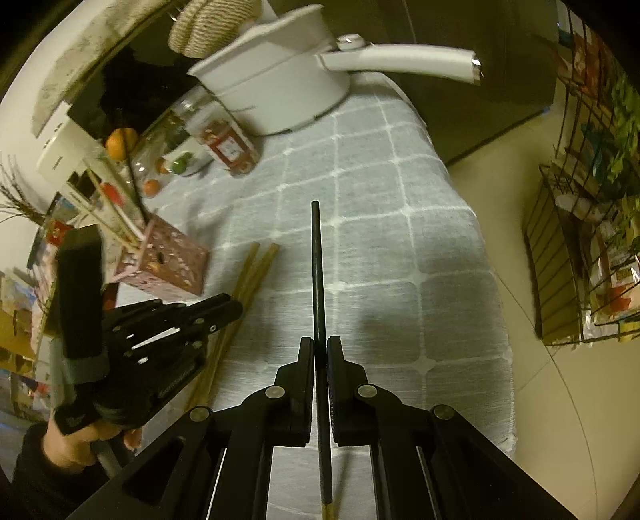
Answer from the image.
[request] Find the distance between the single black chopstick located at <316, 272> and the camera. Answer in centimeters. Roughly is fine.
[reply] Roughly 15 centimeters from the viewpoint.
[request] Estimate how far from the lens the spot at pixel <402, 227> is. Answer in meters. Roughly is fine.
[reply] About 0.21 meters.
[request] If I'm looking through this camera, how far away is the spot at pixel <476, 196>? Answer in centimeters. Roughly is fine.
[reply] Approximately 51 centimeters.
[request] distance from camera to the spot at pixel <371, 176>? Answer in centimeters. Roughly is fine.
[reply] Estimated at 24 centimeters.
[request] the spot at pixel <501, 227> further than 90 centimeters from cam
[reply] no
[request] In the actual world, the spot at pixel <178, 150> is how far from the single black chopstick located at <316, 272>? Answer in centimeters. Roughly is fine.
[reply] They're about 39 centimeters apart.
